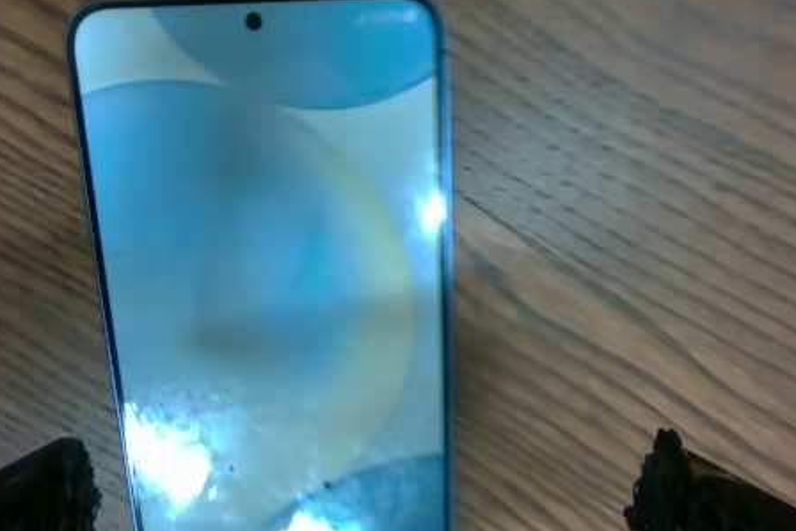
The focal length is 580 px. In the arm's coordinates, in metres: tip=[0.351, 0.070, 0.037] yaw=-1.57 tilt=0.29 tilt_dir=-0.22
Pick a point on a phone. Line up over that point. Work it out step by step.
Phone: at (262, 102)
Spot straight below the gripper: (362, 393)
Error right in the picture ≈ -0.020 m
Error up in the picture ≈ 0.062 m
Picture right, in the arm's axes = (cos(yaw), sin(yaw)) = (cos(-1.57), sin(-1.57)) = (0.001, -1.000)
Picture up, in the arm's axes = (-sin(yaw), cos(yaw)) = (1.000, 0.001)
Move = error right · picture right + error up · picture up = -0.020 · (0.001, -1.000) + 0.062 · (1.000, 0.001) = (0.062, 0.020) m
Target = tip + move = (0.351, 0.070) + (0.062, 0.020) = (0.413, 0.090) m
Distance to move = √(0.062² + 0.020²) = 0.065 m
Lined up before moving (within 0.02 m)? 0.065 ≥ 0.02, so no
